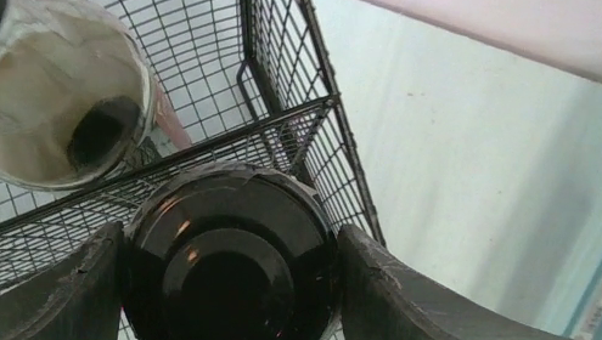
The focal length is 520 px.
> Between the point at (152, 95) and the point at (66, 171), what's the distance?
A. 3.9 centimetres
B. 7.1 centimetres
C. 13.2 centimetres
D. 24.5 centimetres
A
> What's the camera's distance to the point at (240, 119)?
A. 138.9 centimetres
B. 18.7 centimetres
C. 36.5 centimetres
D. 71.2 centimetres
C
> In three-dimensional space, how far apart are the point at (575, 182) and the point at (99, 21)?
A. 34.2 centimetres
B. 74.6 centimetres
C. 15.7 centimetres
A
> Depth estimate for the point at (575, 182), please.
A. 19.9 centimetres
B. 38.5 centimetres
C. 5.3 centimetres
D. 10.3 centimetres
B
> Taking depth into account, what's the distance between the point at (240, 119) and the point at (301, 324)?
A. 12.7 centimetres
B. 25.3 centimetres
B
> Check whether the distance from the camera to the point at (66, 171) exceeds 10 centimetres.
A. No
B. Yes
B
